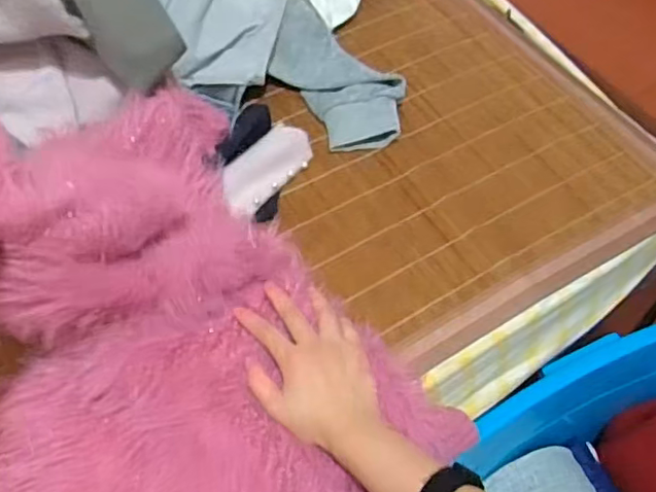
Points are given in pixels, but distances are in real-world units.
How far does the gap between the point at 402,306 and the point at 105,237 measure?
0.879 feet

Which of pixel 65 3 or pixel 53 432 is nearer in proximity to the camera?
pixel 53 432

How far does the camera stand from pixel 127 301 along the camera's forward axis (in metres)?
0.492

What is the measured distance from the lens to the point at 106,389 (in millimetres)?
510

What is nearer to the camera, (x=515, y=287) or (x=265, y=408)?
(x=265, y=408)

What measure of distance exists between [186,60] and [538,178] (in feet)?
1.331

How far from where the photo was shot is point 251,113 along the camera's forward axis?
2.300 ft

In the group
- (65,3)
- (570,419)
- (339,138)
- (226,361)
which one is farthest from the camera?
(570,419)

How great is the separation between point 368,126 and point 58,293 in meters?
0.376

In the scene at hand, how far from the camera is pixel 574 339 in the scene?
2.119 feet

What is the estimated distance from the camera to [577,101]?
71.9 centimetres

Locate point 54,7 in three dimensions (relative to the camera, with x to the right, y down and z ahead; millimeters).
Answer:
(-232, -202, 592)

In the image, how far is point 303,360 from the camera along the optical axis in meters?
0.519

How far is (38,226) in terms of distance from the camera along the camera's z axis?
43.6cm

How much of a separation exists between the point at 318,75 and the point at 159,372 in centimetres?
41.4

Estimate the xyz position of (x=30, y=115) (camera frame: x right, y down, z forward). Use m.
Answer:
(-0.299, -0.129, 0.690)

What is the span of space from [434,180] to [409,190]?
30 mm

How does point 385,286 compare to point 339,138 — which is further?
point 339,138

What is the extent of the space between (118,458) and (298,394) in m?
0.144

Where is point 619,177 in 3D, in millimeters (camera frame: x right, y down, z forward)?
(310, -72, 640)

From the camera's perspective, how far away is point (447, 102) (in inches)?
28.90

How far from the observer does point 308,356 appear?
1.705 ft

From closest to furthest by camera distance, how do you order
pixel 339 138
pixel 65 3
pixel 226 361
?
pixel 226 361
pixel 65 3
pixel 339 138
